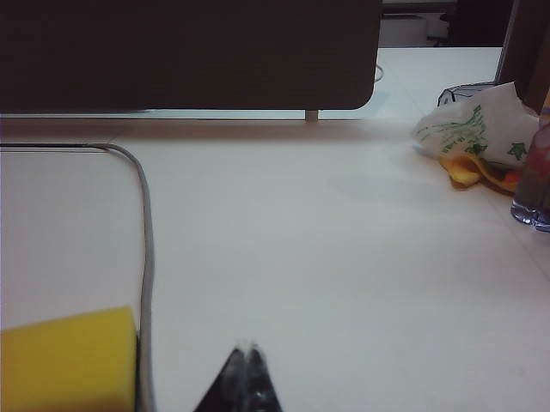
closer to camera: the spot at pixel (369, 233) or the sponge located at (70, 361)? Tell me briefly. It's the sponge located at (70, 361).
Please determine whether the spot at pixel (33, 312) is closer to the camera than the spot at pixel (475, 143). Yes.
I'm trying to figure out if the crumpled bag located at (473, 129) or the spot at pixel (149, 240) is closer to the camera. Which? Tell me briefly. Pretty sure it's the spot at pixel (149, 240).
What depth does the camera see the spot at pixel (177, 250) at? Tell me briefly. 14.9 inches, roughly.
